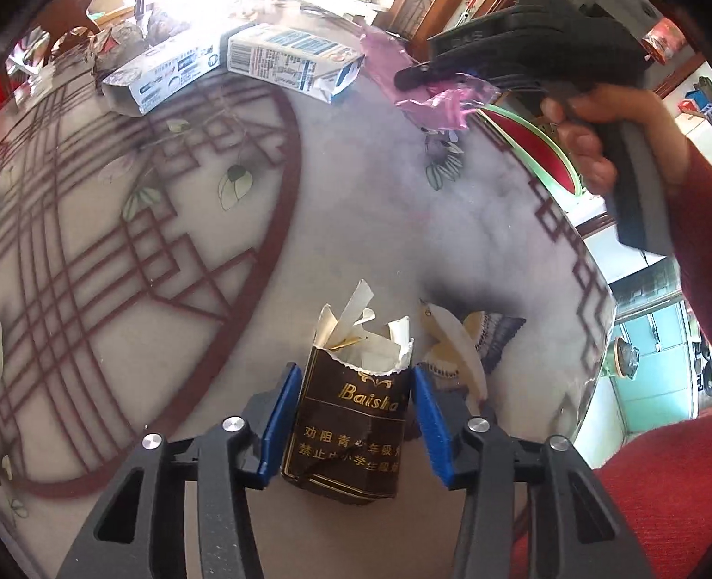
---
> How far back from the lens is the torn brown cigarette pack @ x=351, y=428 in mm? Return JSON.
{"answer_mm": 99}
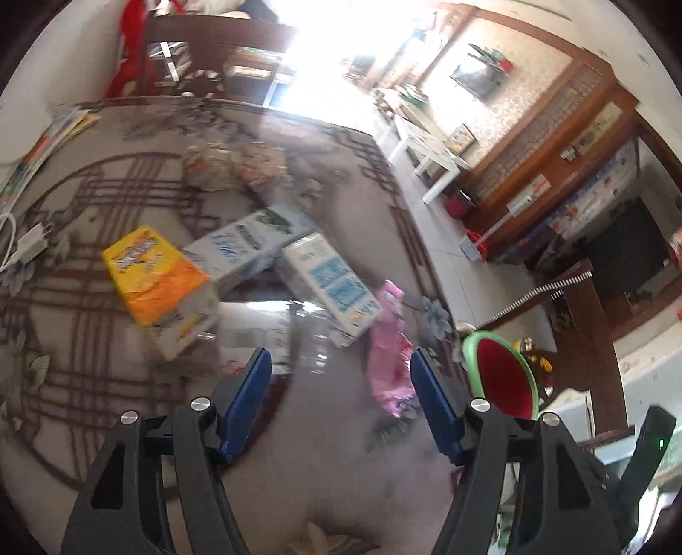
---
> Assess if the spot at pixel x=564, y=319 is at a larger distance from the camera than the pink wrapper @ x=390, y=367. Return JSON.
{"answer": true}
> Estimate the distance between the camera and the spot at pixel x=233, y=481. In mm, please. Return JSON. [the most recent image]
{"answer_mm": 158}
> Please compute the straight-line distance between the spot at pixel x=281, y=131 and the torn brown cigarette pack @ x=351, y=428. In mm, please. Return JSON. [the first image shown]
{"answer_mm": 184}
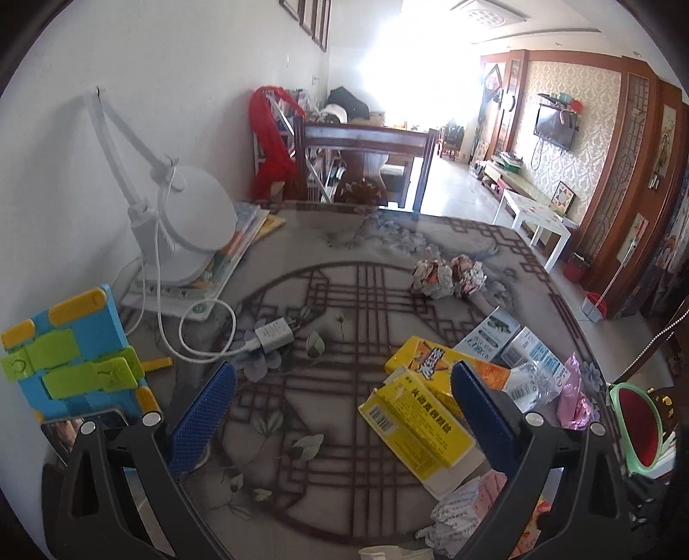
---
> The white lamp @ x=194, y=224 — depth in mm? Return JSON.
{"answer_mm": 349}
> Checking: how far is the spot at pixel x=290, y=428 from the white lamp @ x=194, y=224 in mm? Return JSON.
{"answer_mm": 316}
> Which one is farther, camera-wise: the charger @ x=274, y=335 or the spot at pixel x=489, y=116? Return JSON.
{"answer": "spot at pixel x=489, y=116"}
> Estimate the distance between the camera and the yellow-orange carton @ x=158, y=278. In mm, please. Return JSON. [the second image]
{"answer_mm": 147}
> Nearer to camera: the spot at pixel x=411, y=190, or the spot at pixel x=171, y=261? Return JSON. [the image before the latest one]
{"answer": "spot at pixel x=171, y=261"}
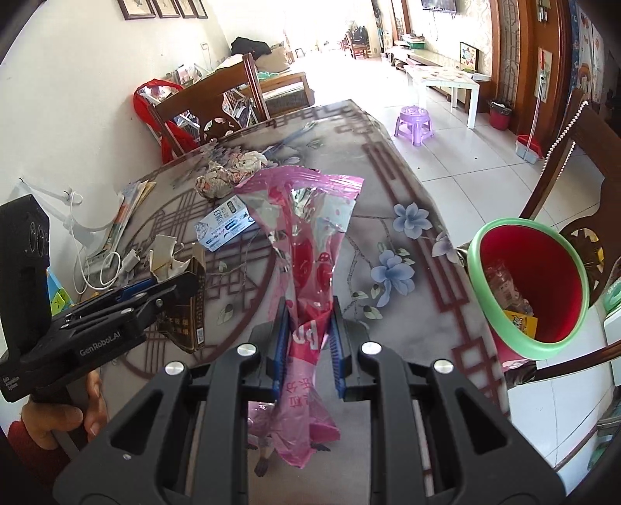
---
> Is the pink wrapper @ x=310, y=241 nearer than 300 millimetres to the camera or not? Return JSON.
{"answer": true}
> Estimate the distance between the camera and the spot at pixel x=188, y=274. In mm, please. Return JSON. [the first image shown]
{"answer_mm": 122}
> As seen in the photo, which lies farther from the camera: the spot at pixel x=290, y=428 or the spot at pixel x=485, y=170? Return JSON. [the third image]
{"answer": "spot at pixel x=485, y=170"}
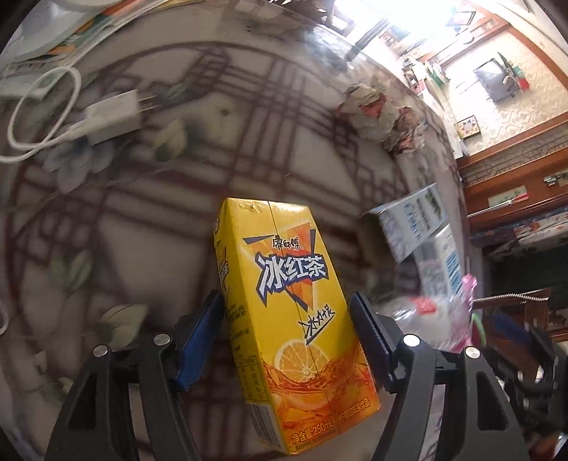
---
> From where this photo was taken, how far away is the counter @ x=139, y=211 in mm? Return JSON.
{"answer_mm": 128}
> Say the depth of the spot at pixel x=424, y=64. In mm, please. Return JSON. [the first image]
{"answer_mm": 150}
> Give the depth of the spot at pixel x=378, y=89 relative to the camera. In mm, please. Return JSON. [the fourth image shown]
{"answer_mm": 2318}
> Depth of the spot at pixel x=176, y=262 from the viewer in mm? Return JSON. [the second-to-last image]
{"answer_mm": 162}
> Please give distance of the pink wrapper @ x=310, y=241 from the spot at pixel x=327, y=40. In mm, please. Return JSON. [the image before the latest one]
{"answer_mm": 5697}
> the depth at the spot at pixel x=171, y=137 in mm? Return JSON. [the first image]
{"answer_mm": 143}
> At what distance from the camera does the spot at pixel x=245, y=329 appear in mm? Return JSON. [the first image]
{"answer_mm": 124}
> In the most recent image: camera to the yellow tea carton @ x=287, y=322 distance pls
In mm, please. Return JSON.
{"answer_mm": 94}
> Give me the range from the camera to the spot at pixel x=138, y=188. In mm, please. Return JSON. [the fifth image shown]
{"answer_mm": 131}
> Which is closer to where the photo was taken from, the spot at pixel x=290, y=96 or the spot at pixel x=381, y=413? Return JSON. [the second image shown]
{"answer": "spot at pixel x=381, y=413"}
